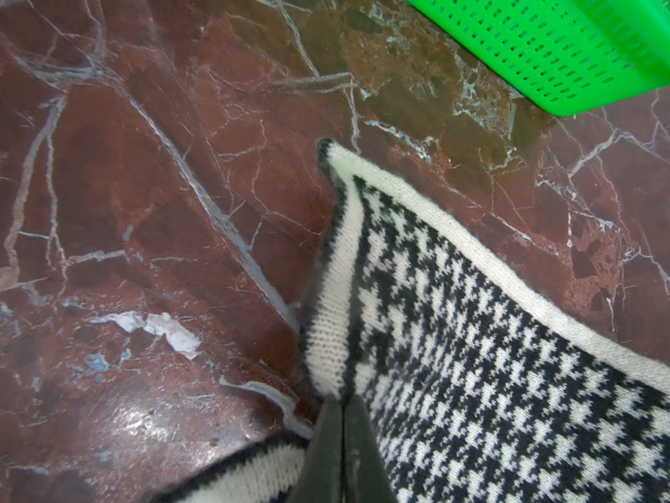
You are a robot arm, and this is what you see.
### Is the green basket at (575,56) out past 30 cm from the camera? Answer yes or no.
No

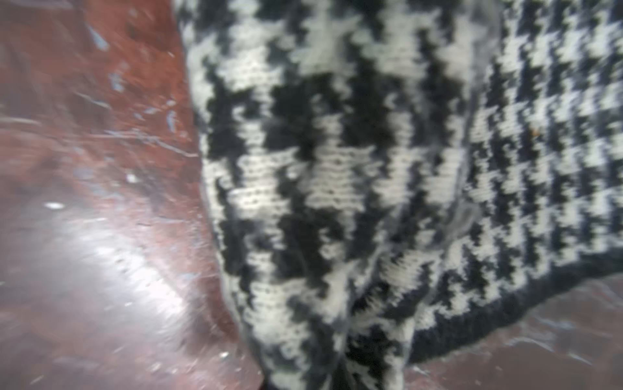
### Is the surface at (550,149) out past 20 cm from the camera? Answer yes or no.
No

